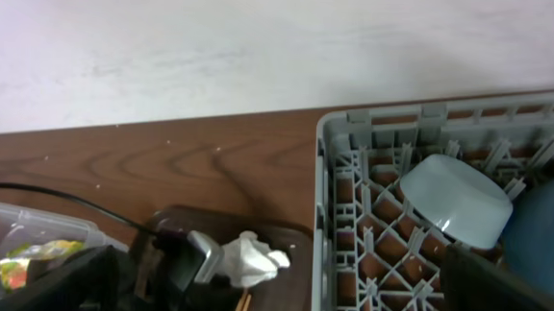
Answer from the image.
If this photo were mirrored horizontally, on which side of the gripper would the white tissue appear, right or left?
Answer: right
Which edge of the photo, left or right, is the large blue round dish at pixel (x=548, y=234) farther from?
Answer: left
